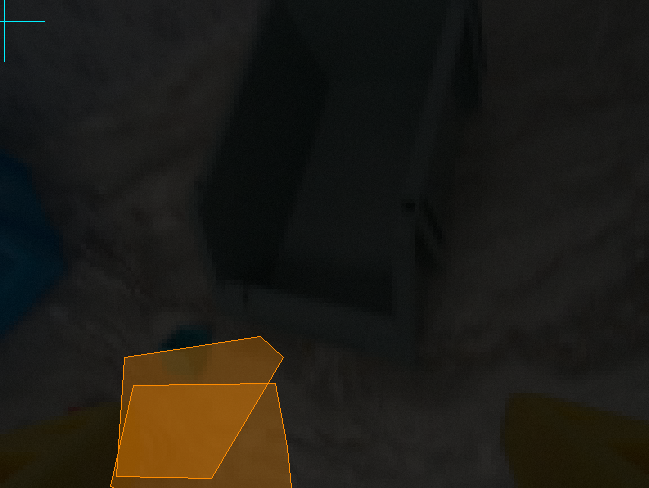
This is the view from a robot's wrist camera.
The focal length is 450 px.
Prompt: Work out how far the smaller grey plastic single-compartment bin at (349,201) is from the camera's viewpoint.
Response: about 37.6 centimetres

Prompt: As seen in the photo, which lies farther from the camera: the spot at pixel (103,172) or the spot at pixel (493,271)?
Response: the spot at pixel (103,172)

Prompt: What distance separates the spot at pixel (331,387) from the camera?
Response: about 33.3 centimetres

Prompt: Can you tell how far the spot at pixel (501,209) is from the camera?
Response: about 33.0 centimetres

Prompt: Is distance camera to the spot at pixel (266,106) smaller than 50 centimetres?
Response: yes

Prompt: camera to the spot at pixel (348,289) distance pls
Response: about 35.0 centimetres

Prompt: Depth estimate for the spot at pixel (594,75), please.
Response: about 33.8 centimetres

